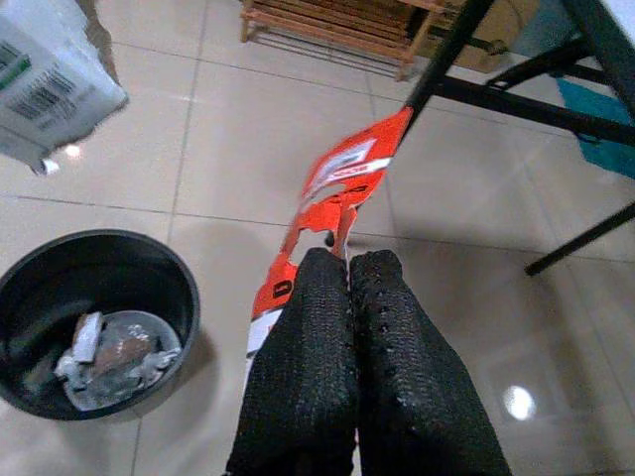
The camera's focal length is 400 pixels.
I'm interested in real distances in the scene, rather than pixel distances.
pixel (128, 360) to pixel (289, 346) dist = 68 cm.
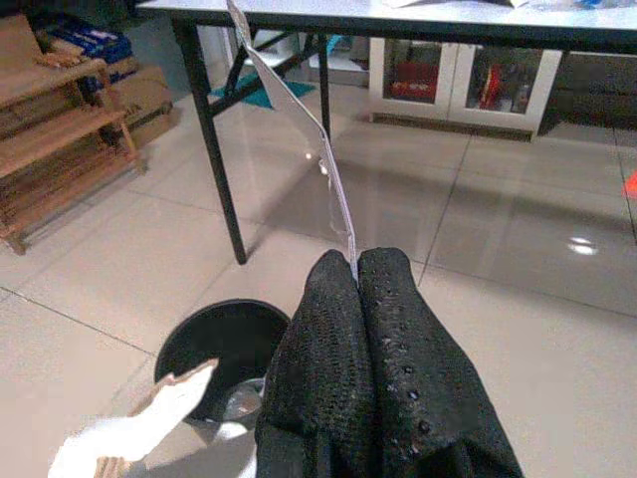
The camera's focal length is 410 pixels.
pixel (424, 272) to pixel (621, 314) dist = 47 cm.
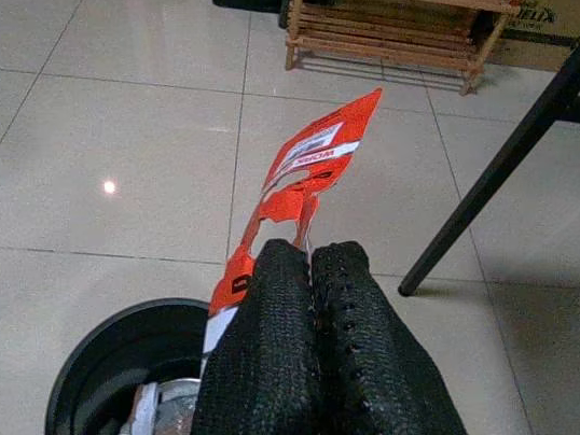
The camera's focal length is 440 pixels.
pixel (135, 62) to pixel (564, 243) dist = 112 cm.
